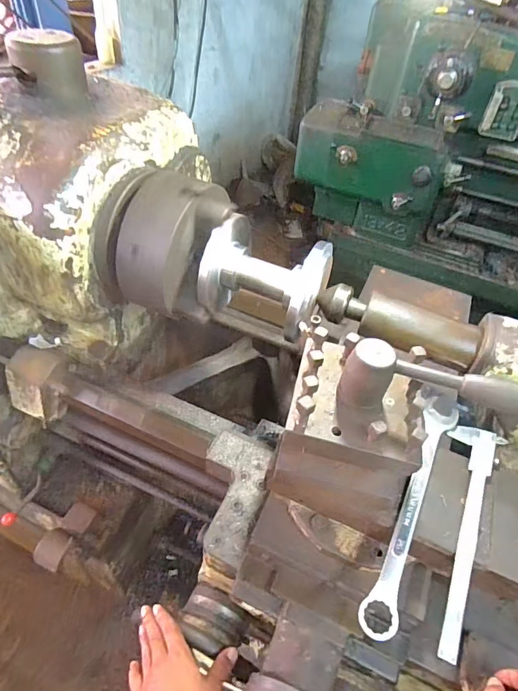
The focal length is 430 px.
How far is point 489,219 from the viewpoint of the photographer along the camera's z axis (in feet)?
6.158

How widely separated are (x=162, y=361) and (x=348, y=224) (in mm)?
1352

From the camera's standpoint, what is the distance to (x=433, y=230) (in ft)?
6.284

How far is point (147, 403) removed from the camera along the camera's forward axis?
780mm

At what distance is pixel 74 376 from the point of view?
786 mm

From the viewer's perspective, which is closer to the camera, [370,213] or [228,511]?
[228,511]

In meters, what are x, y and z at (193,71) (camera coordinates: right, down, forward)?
(-0.349, -1.453, 2.280)

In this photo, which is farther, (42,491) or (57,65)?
(42,491)

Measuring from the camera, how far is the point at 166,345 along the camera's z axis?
103.1 cm

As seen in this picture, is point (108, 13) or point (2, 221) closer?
point (2, 221)

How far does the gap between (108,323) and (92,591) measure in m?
0.968

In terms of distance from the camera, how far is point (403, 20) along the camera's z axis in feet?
5.324

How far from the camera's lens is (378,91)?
1.808m

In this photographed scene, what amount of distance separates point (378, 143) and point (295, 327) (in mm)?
1405

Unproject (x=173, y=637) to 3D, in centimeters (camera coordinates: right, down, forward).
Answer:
(-10.6, 36.2, 53.4)

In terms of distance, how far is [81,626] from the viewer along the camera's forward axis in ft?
4.151

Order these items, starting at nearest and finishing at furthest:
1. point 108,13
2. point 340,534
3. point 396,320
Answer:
1. point 340,534
2. point 396,320
3. point 108,13

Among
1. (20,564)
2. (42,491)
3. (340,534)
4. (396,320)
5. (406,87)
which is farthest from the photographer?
(406,87)

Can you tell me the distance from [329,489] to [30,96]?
29.23 inches

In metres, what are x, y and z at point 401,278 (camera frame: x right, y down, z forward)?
(0.310, -0.145, 0.938)

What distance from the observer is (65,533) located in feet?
3.071

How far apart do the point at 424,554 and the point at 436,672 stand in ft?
0.447

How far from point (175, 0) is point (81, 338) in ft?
6.155
